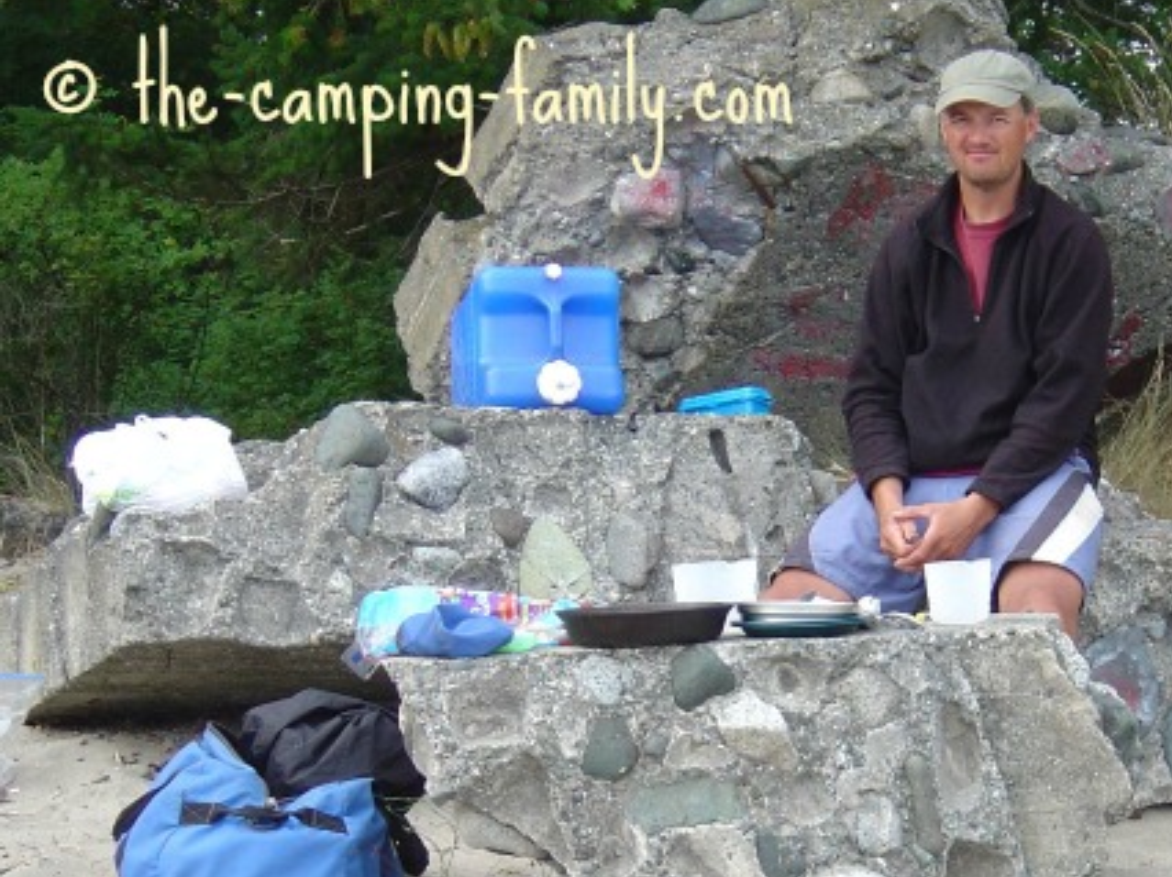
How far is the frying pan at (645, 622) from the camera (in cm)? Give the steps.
Edges: (562, 625), (726, 622)
Physical size ≈ 30.5 cm
Size in pixels = √((726 − 562)² + (625 − 622)²) = 164 px
Focal length ≈ 2270 px
Distance = focal length × physical size / size in pixels = 2270 × 30.5 / 164 = 422.2 cm
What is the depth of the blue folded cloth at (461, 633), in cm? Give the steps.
Edges: (397, 631), (513, 630)
Physical size ≈ 22.0 cm
Size in pixels = √((513 − 397)² + (631 − 630)²) = 116 px
Distance = focal length × physical size / size in pixels = 2270 × 22.0 / 116 = 430.5 cm
